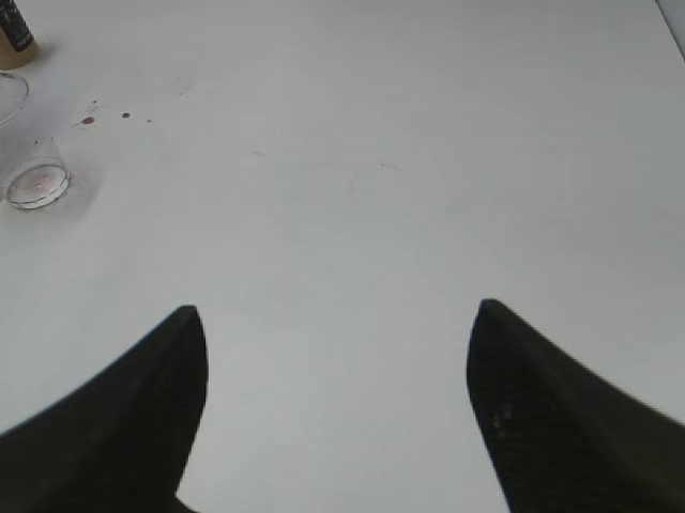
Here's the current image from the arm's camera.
Query: From where the camera sits, does the spot at (x=505, y=55) lie nearer than the spot at (x=591, y=378)? Reply YES or NO.
Result: NO
Query: what depth is the spot at (x=60, y=50) at
Result: 0.563 m
Query: Where along the depth axis is the spot at (x=549, y=250), counting from the camera?
Result: 0.390 m
Query: I'm trying to tell which is farther from the camera, the spot at (x=538, y=435) or the spot at (x=219, y=109).
Result: the spot at (x=219, y=109)
Query: i need the depth for the spot at (x=64, y=160)
Result: 0.464 m
Query: Give an estimate of the distance between the spot at (x=505, y=55) and the spot at (x=60, y=50).
Result: 0.465 m
